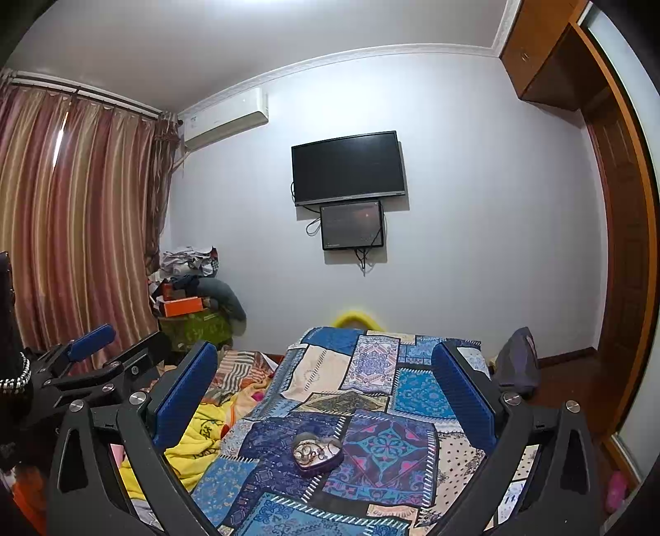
Question: Which is closest to the camera between the yellow blanket near (194, 445) and the spot at pixel (453, 176)?
[A] the spot at pixel (453, 176)
[B] the yellow blanket near (194, 445)
Answer: B

Question: Roughly how far is the spot at pixel (124, 135) from the yellow blanket near (194, 445) in the actual scene?
[A] 8 ft
[B] 1 ft
[C] 2 ft
[D] 4 ft
Answer: A

Question: What's the depth to the spot at pixel (394, 469)? Round it.
Answer: 1 ft

Question: the camera and the spot at pixel (391, 251) less than 8 ft apart?
[A] Yes
[B] No
Answer: A

Question: How long would a straight line from the spot at pixel (252, 95) to the spot at pixel (391, 251) be?
[A] 32 ft
[B] 18 ft
[C] 5 ft
[D] 10 ft
Answer: C

Question: Which sits in front relative to the camera, the spot at pixel (124, 135) or the spot at pixel (218, 88)?
[A] the spot at pixel (218, 88)
[B] the spot at pixel (124, 135)
Answer: B

Question: Depth-wise, the spot at pixel (252, 95) or the spot at pixel (245, 465): which comes first?
[A] the spot at pixel (252, 95)
[B] the spot at pixel (245, 465)
Answer: B

Question: how far between the spot at pixel (218, 88) and the spot at pixel (453, 176)
[A] 12 ft
[B] 7 ft
Answer: B

